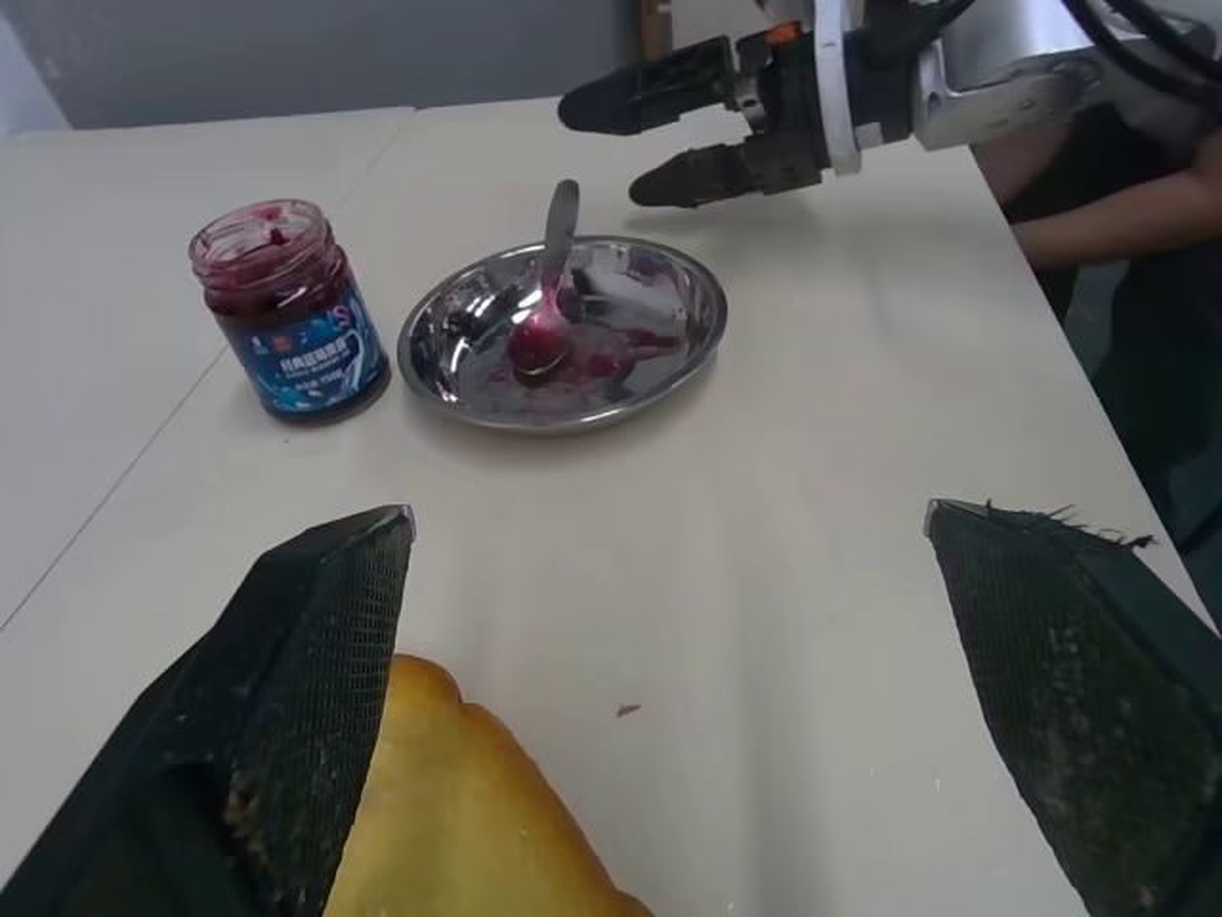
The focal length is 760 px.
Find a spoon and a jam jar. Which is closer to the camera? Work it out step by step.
Spoon: pixel (541, 344), depth: about 33.7 cm
Jam jar: pixel (281, 295), depth: about 27.9 cm
Depths: 27.9 < 33.7
Closer: jam jar
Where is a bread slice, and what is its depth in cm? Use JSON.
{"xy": [464, 831], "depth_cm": 17.5}
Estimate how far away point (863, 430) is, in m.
0.28
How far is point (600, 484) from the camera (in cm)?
27.8
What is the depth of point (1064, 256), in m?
0.84
